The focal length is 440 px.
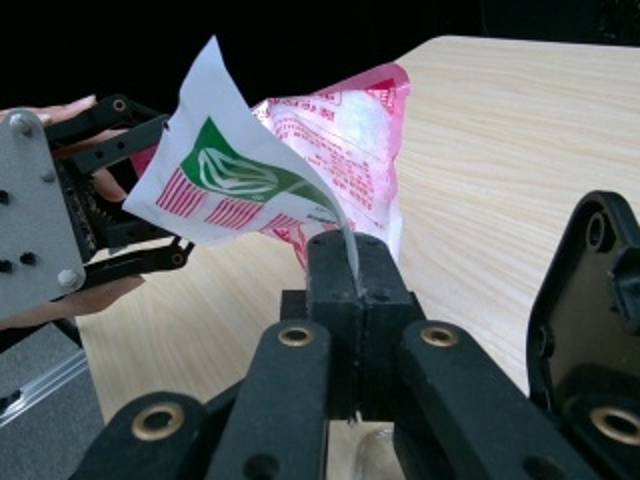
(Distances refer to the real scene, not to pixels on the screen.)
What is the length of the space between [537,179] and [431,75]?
0.25 meters

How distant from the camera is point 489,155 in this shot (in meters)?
0.39

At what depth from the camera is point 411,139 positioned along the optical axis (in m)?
0.45

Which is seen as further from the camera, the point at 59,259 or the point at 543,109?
the point at 543,109

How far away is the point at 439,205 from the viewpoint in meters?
0.36

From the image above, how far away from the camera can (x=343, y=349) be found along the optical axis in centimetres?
8.1

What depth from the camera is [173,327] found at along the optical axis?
13.93 inches

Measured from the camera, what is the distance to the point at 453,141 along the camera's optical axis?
425 mm

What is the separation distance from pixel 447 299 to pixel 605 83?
296mm

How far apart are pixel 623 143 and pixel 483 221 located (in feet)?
0.44

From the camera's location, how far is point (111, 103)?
195mm

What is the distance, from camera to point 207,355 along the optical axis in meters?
0.32

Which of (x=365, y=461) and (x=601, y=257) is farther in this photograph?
(x=365, y=461)

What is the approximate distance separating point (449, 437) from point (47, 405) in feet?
4.85

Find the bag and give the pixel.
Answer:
[347, 151]

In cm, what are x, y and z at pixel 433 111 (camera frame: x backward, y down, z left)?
(-47.9, -14.1, -12.3)

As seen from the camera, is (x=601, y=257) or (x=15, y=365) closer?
(x=601, y=257)

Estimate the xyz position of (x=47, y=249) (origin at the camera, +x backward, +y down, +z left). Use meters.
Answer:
(-0.138, 0.003, 0.089)
